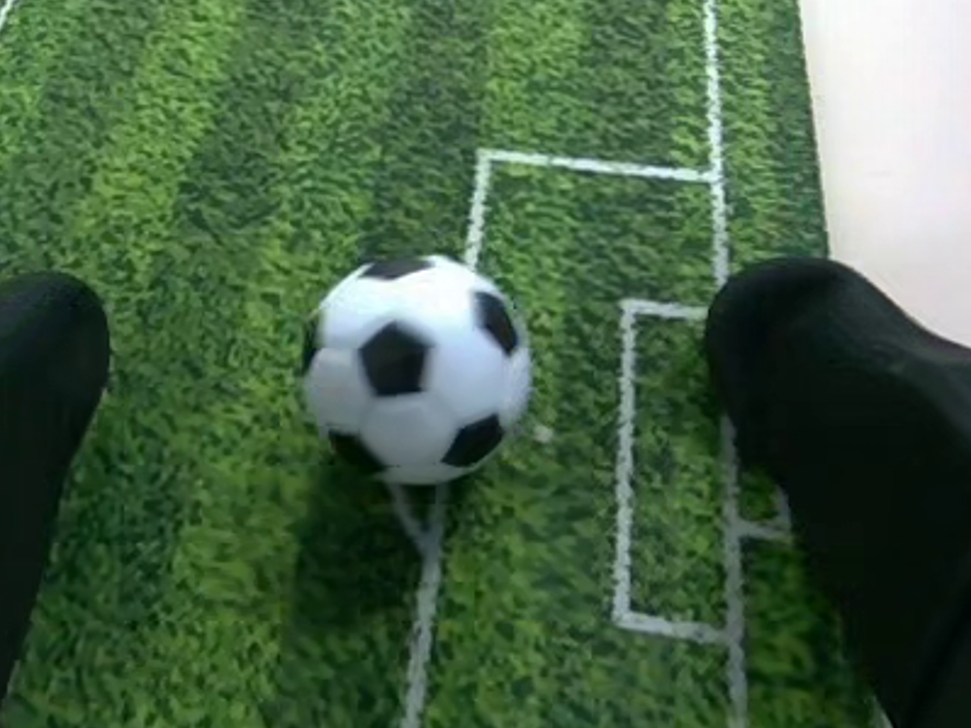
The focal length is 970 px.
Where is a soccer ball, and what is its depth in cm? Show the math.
Pixel: (414, 344)
Edge pixels: (305, 370), (529, 370)
Span in pixels = 529 - 305 = 224 px
True span: about 2.1 cm
Depth = focal length * true span / span in pixels = 970 * 2.1 / 224 = 9.1 cm
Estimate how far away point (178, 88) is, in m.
0.140
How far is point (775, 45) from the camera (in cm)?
14.0
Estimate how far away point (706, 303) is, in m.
0.115
